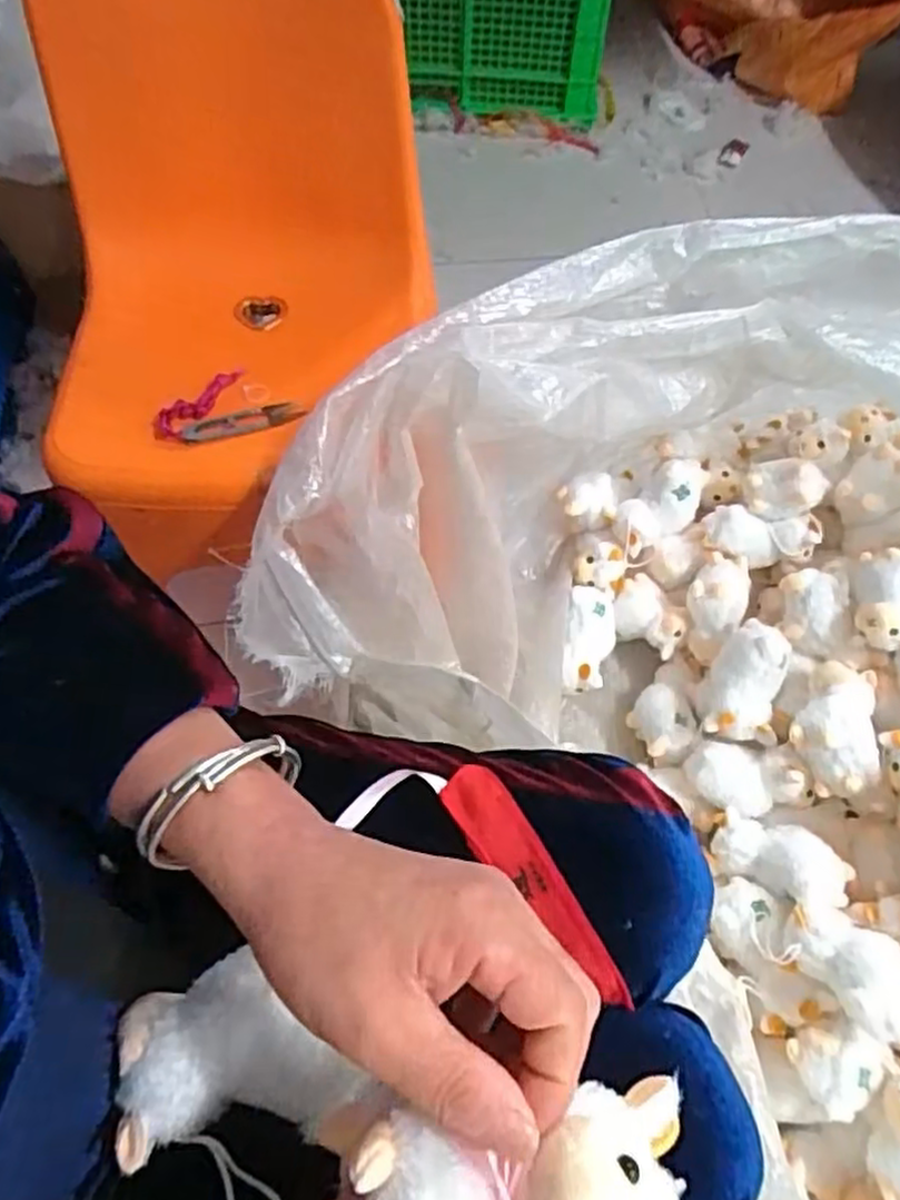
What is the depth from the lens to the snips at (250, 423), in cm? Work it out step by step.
Opposite edges: (176, 437), (307, 409)
Actual span across the view ≈ 11.3 cm
Span in the image = sqrt((307 - 176)^2 + (437 - 409)^2) = 134 px
Focal length ≈ 770 px
Depth = focal length * actual span / span in the image = 770 * 11.3 / 134 = 64.9 cm
